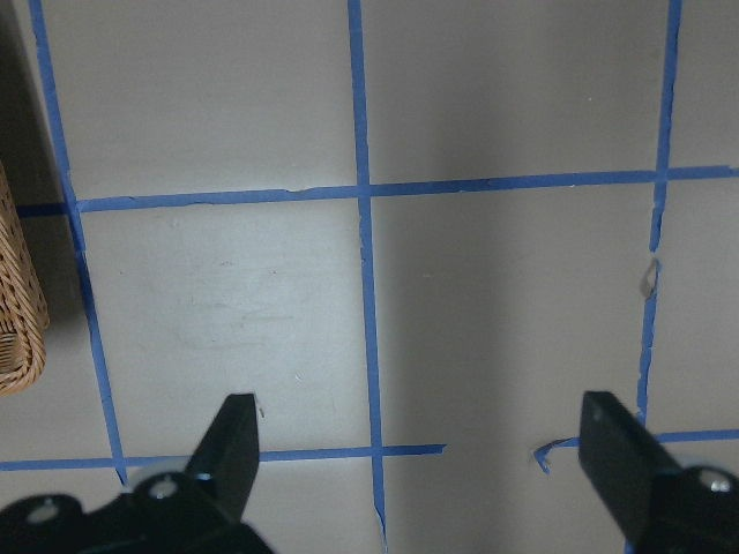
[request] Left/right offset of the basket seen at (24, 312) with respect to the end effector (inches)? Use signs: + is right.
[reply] -10.9
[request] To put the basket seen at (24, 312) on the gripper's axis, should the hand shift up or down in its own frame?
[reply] down
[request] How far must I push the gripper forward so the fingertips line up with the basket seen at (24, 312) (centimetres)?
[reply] 22.8
